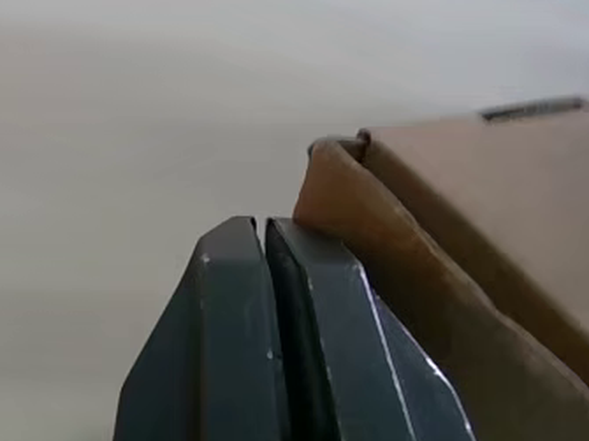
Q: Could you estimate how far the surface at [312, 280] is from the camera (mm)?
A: That's 77mm.
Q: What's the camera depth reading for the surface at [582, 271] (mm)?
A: Maybe 90mm.
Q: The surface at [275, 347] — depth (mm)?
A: I'd estimate 67mm.
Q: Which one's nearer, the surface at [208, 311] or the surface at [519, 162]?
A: That's the surface at [208, 311].
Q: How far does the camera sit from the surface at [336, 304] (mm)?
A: That's 74mm.
